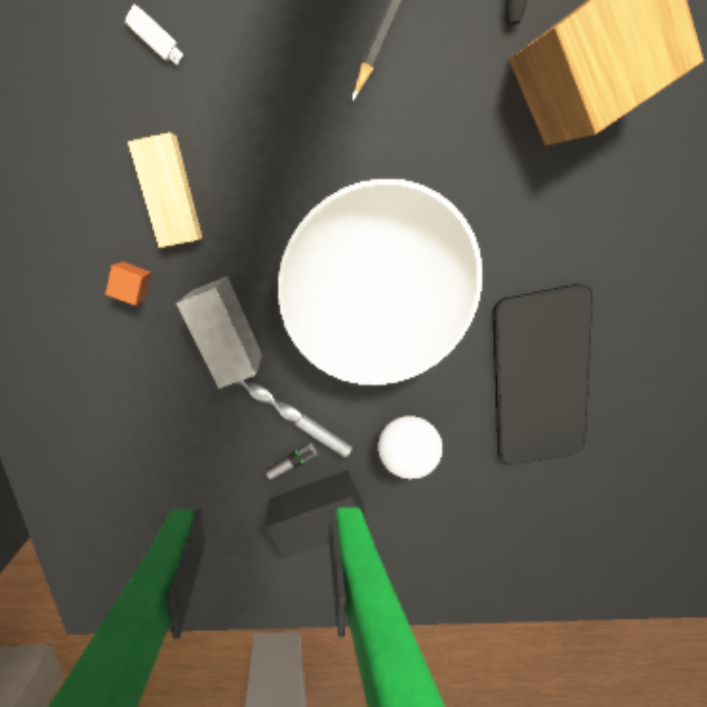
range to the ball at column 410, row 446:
36.4 cm
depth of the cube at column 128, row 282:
32.5 cm
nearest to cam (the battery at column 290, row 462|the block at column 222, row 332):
the block
